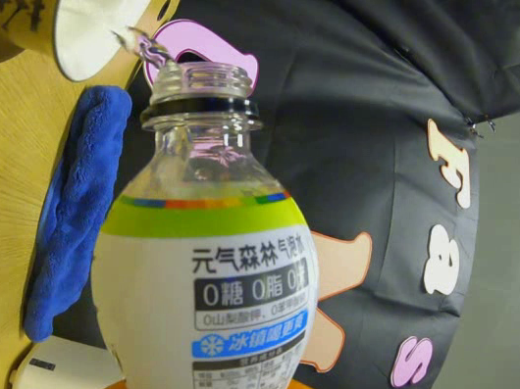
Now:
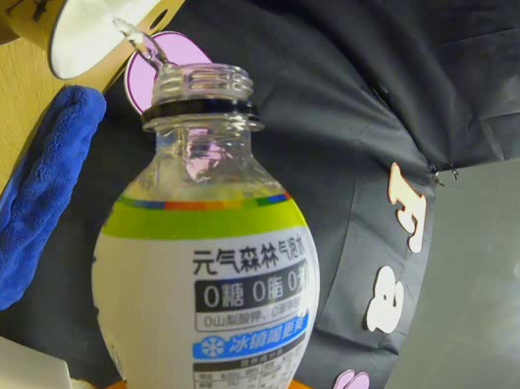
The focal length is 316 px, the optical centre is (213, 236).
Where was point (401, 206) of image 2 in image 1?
[444, 161]
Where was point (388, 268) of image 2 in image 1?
[439, 227]
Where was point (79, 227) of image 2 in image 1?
hidden
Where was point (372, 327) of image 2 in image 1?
[430, 290]
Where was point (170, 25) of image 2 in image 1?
[177, 14]
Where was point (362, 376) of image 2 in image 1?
[425, 342]
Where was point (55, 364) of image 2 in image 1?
hidden
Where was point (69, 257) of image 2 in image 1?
hidden
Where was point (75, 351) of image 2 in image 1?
hidden
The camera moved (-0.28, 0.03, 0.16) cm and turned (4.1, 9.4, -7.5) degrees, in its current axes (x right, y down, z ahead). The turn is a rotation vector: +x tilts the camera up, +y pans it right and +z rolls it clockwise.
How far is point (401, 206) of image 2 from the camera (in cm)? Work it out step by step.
Match in image 1: (444, 161)
Lens distortion: too large to triangulate
Depth ≈ 83.7 cm
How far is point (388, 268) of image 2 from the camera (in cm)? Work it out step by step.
Match in image 1: (439, 227)
Lens distortion: too large to triangulate
Depth ≈ 85.3 cm
